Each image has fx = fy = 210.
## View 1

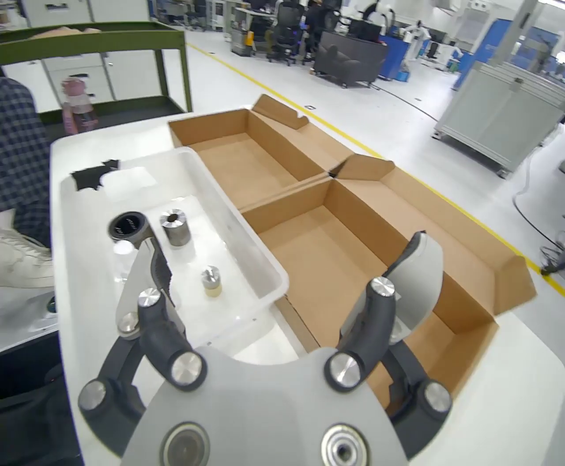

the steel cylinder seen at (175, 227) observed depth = 0.32m
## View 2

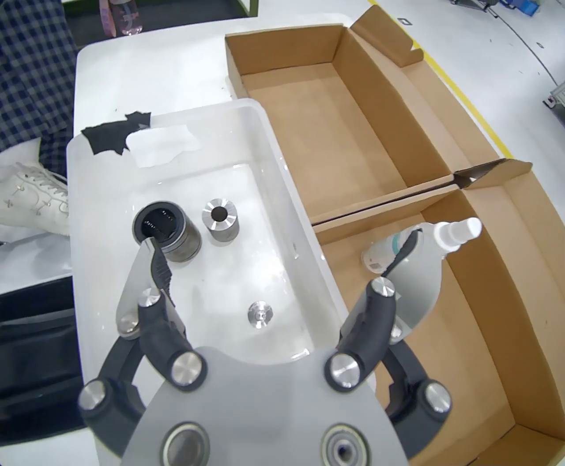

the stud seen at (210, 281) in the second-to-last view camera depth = 0.28m
